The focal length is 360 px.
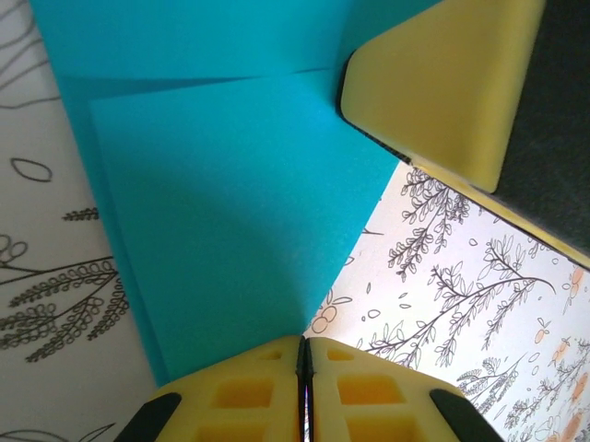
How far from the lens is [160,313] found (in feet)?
0.24

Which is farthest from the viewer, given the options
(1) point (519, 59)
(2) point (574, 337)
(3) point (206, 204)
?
(2) point (574, 337)

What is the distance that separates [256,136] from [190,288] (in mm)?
35

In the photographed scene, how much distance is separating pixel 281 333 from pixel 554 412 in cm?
23.6

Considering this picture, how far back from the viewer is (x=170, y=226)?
0.230ft

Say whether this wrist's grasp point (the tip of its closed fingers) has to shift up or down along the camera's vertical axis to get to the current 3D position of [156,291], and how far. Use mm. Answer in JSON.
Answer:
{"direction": "up", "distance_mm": 20}

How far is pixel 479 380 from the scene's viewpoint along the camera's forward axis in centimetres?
16.0

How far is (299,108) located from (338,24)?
0.02 metres

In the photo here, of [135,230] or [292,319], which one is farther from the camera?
[292,319]

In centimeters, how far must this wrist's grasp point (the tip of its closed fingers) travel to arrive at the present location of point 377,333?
3.0

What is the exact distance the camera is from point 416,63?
0.06 meters

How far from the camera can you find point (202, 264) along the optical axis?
0.08 metres

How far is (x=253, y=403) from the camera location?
0.07 m

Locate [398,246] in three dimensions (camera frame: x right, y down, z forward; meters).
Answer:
(0.030, 0.007, 0.108)

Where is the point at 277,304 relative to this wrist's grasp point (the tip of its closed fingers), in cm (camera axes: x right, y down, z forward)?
(-0.7, -1.4, -0.5)

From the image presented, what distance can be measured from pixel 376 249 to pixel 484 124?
5.4 cm

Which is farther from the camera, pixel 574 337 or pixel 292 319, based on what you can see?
pixel 574 337

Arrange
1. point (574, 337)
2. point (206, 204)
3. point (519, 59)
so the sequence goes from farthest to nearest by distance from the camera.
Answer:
point (574, 337), point (206, 204), point (519, 59)

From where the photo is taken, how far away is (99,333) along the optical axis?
6.7 centimetres

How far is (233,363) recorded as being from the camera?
76mm

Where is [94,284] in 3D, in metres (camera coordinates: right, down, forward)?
(-0.037, 0.012, 0.065)

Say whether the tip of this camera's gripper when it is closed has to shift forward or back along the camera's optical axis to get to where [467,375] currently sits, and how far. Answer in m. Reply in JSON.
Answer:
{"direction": "forward", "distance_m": 0.059}

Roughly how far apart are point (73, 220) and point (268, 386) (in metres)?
0.05

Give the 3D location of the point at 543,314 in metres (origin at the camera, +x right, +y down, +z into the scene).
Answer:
(0.125, 0.048, 0.182)

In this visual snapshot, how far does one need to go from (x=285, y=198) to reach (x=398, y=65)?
36 mm

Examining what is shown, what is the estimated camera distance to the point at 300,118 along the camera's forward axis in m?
0.08
